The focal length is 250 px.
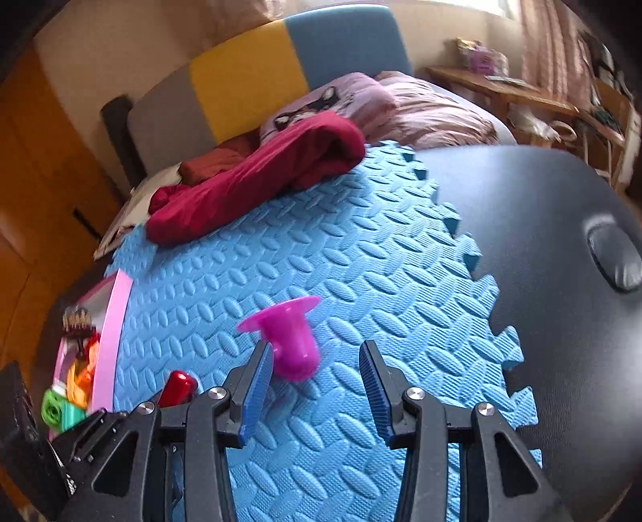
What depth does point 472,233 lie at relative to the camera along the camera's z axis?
19.0cm

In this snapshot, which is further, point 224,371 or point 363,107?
point 363,107

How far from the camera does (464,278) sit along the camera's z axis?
166 mm

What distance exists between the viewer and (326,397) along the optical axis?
0.15m

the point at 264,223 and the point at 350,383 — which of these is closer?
the point at 350,383

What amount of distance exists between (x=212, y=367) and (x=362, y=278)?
0.462 ft

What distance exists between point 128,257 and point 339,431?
1.426 ft

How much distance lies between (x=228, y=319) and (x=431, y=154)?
0.35m

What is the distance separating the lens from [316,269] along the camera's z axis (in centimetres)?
20.9

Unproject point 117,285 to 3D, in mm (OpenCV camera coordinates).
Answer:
(-267, 7, 253)

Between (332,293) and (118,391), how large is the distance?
0.26 metres

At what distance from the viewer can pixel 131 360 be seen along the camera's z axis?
208 mm

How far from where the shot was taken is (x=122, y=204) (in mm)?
1122

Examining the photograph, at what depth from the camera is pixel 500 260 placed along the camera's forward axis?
16.6 cm

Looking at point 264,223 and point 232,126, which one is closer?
point 264,223

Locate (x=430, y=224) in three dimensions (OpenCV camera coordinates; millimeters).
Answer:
(106, -51, 205)

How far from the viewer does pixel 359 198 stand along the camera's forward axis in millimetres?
251

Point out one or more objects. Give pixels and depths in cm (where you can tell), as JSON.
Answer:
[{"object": "crumpled maroon cloth", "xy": [256, 176], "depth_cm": 25.3}, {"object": "dark padded table", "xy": [554, 249]}]
